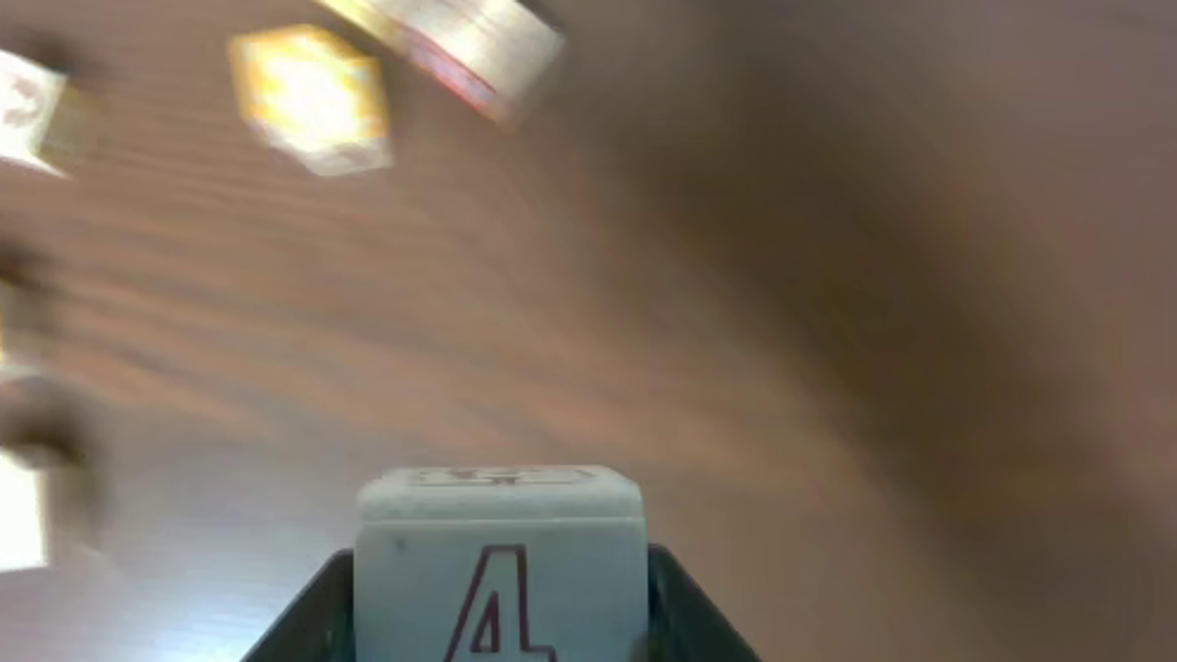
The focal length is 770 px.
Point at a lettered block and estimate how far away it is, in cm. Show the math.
Position in the image: (499, 549)
Endpoints: (354, 615), (646, 615)
Span in the image = 646 - 354 = 292 px
True span ≈ 3.0 cm
Depth = focal length * true span / span in the image = 770 * 3.0 / 292 = 7.9 cm
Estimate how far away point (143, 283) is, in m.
0.281
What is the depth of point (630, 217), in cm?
29.1
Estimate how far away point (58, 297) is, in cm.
28.0
